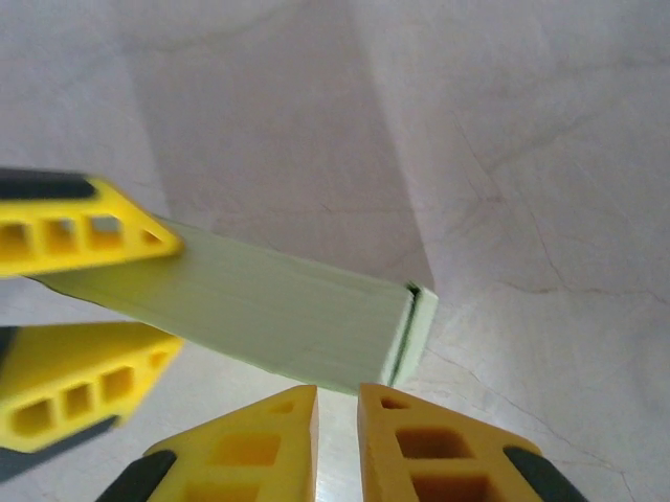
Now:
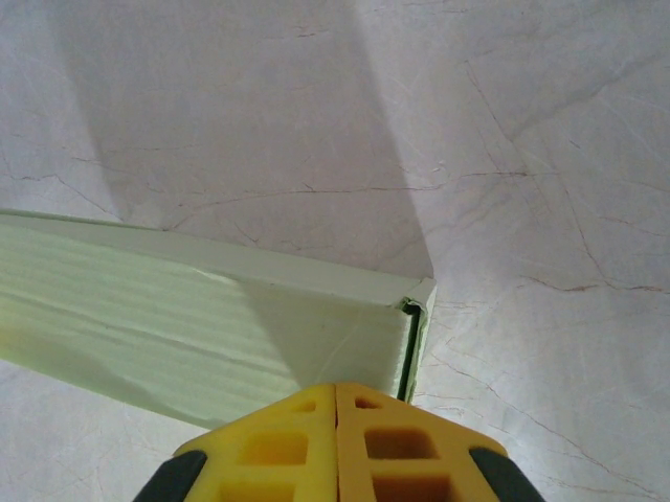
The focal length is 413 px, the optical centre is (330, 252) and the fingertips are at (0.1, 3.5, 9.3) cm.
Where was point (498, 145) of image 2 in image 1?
[478, 177]
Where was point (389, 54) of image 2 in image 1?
[394, 107]
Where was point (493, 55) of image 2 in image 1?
[473, 109]
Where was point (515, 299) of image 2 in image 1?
[492, 300]
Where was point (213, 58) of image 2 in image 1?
[252, 105]
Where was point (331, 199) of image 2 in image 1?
[343, 217]
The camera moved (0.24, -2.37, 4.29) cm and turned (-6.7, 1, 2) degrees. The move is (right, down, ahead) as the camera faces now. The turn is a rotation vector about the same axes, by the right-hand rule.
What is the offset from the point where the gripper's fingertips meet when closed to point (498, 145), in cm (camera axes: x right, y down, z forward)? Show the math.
In image 1: (478, 177)
Lens distortion: small
Corrected for the turn = (478, 177) rotated by (6.7, -1, -2) degrees = (471, 121)
Disparity in x = 471 - 498 = -27 px
Pixels from centre = 471 - 330 = 141 px
Depth = (focal length · move right - pixels from centre · move ahead) / disparity = (413 · 0.24 - 141 · 4.29) / (-27) = (99.12 - 604.89) / (-27) = -505.77 / (-27) = 18.7 cm
Right of the camera = (x - centre x) · depth / focal length = (498 - 330) · 18.7 / 413 = 7.6 cm
Down from the camera = (y - centre y) · depth / focal length = (145 - 252) · 18.7 / 413 = -4.8 cm
Offset = (right, down, depth) - fingertips = (7.6, -4.8, 18.7) - (0.1, 3.5, 9.3) = (7.5, -8.3, 9.4) cm
Is that point where the fingertips would close? no
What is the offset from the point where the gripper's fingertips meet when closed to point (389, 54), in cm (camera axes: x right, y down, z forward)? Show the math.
In image 1: (394, 107)
Lens distortion: small
Corrected for the turn = (394, 107) rotated by (6.7, -1, -2) degrees = (383, 48)
Disparity in x = 383 - 389 = -6 px, too small to triangulate
Depth by eye ≈ 19.6 cm
Right of the camera = (x - centre x) · depth / focal length = (389 - 330) · 19.6 / 413 = 2.8 cm
Down from the camera = (y - centre y) · depth / focal length = (54 - 252) · 19.6 / 413 = -9.4 cm
Offset = (right, down, depth) - fingertips = (2.8, -9.4, 19.6) - (0.1, 3.5, 9.3) = (2.7, -12.9, 10.3) cm
Is that point where the fingertips would close? no
